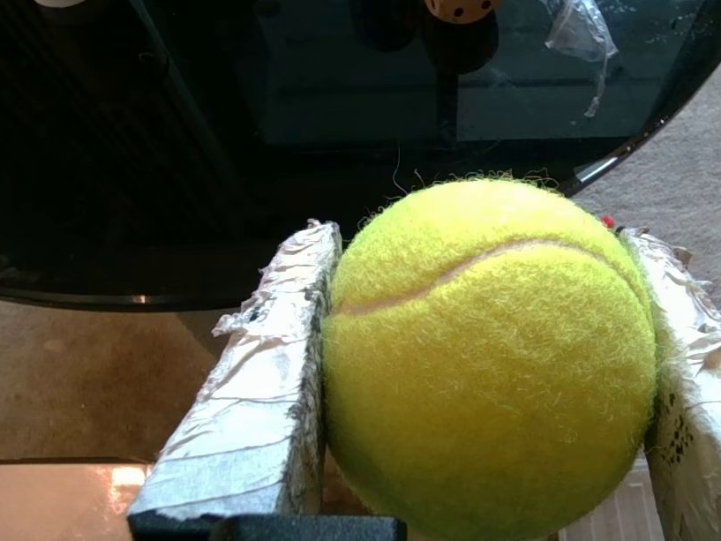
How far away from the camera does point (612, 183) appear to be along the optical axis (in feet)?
2.718

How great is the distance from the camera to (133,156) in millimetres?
395

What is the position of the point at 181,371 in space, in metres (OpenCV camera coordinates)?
(-0.240, 0.137, 0.801)

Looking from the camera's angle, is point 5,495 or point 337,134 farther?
point 5,495

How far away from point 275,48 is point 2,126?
0.194 m

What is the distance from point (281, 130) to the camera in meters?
0.391

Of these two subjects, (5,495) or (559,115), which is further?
(5,495)

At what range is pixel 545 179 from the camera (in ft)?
1.137

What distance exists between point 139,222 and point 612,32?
34.6 cm

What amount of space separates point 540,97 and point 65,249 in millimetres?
316

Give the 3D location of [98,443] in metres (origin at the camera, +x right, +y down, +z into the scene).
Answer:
(-0.335, 0.224, 0.771)

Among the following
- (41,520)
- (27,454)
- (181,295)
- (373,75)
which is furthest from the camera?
(27,454)

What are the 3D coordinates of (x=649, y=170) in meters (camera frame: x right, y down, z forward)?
(0.437, -0.152, 0.820)

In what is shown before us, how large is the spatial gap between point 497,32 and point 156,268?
28.3 cm

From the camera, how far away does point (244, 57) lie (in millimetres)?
427

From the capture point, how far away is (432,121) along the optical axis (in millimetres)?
377

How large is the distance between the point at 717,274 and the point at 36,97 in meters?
0.788

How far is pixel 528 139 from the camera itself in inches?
14.19

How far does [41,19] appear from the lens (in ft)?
1.536

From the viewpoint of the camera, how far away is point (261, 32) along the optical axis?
0.436 meters

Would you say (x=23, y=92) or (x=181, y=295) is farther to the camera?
(x=23, y=92)

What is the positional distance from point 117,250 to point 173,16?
8.03 inches

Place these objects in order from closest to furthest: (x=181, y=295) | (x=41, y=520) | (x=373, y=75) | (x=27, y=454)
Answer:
1. (x=181, y=295)
2. (x=373, y=75)
3. (x=41, y=520)
4. (x=27, y=454)
